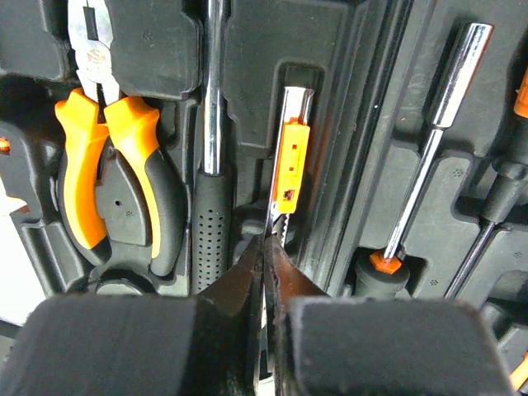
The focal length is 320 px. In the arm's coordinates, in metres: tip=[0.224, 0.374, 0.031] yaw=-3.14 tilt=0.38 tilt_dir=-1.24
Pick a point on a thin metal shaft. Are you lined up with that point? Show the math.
Thin metal shaft: pixel (479, 245)
Going straight down, the gripper lands at: (267, 232)
Offset right in the picture ≈ 0.094 m
Offset up in the picture ≈ 0.004 m
Picture right, in the arm's axes = (cos(yaw), sin(yaw)) = (cos(-3.14), sin(-3.14)) = (-1.000, -0.002)
Picture up, in the arm's axes = (-sin(yaw), cos(yaw)) = (0.002, -1.000)
Move = offset right * picture right + offset up * picture up = 0.094 * (-1.000, -0.002) + 0.004 * (0.002, -1.000) = (-0.094, -0.004) m
Goal = tip + move = (0.224, 0.374) + (-0.094, -0.004) = (0.130, 0.370) m
Length of the move = sqrt((-0.094)^2 + (-0.004)^2) = 0.094 m
Lined up (within 0.02 m)? 0.094 >= 0.02, so no
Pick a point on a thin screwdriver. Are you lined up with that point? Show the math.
Thin screwdriver: pixel (473, 35)
Going straight down, the gripper lands at: (267, 232)
Offset right in the picture ≈ 0.067 m
Offset up in the picture ≈ 0.085 m
Picture right, in the arm's axes = (cos(yaw), sin(yaw)) = (cos(-3.14), sin(-3.14)) = (-1.000, -0.002)
Picture up, in the arm's axes = (-sin(yaw), cos(yaw)) = (0.002, -1.000)
Move = offset right * picture right + offset up * picture up = 0.067 * (-1.000, -0.002) + 0.085 * (0.002, -1.000) = (-0.067, -0.085) m
Goal = tip + move = (0.224, 0.374) + (-0.067, -0.085) = (0.157, 0.289) m
Length of the move = sqrt((-0.067)^2 + (-0.085)^2) = 0.108 m
Lined up (within 0.02 m)? 0.108 >= 0.02, so no
